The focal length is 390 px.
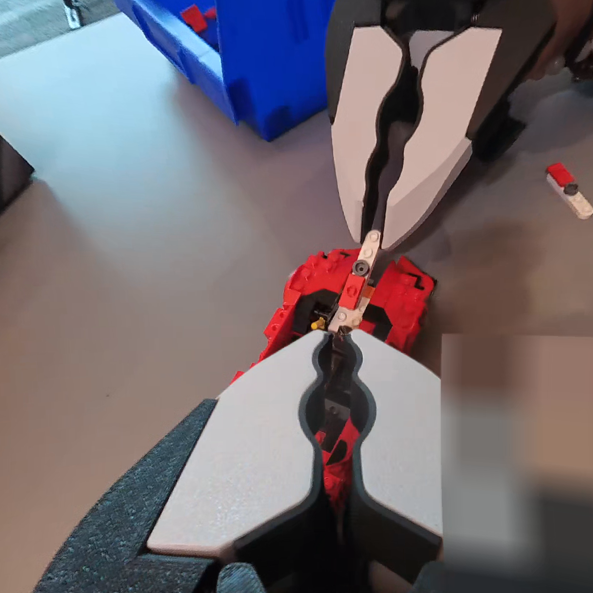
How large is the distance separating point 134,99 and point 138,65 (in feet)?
0.155

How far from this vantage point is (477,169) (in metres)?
0.253

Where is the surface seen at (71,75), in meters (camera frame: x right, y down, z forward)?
(-0.195, -0.189, 0.412)

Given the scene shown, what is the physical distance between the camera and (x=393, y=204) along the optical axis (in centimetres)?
17.8

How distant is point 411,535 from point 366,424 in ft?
0.122

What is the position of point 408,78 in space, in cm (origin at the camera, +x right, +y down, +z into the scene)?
(5.2, -9.5, 19.0)

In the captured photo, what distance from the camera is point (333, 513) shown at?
0.156 m

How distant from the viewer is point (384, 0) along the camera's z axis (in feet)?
0.629

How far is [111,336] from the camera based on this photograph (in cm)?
24.2

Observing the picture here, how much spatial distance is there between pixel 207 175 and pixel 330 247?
0.376 ft

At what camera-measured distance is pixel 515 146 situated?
256 millimetres

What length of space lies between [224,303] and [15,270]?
153mm

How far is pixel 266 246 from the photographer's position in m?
0.255

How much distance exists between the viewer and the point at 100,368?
0.231 meters

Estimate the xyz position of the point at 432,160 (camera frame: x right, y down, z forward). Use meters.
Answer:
(0.059, -0.056, 0.173)

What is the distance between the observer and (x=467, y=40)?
17.1 centimetres
